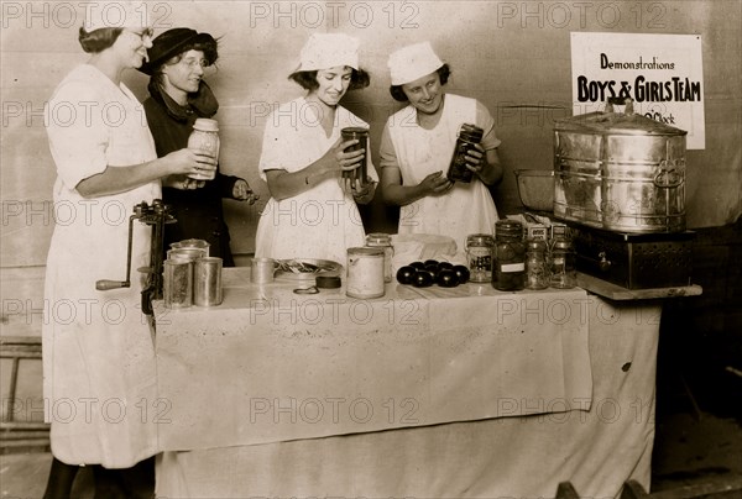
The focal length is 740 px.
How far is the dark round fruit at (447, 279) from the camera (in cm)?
305.3
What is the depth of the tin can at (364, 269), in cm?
284.4
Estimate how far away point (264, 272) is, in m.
3.127
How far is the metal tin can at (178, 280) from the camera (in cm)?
267.8
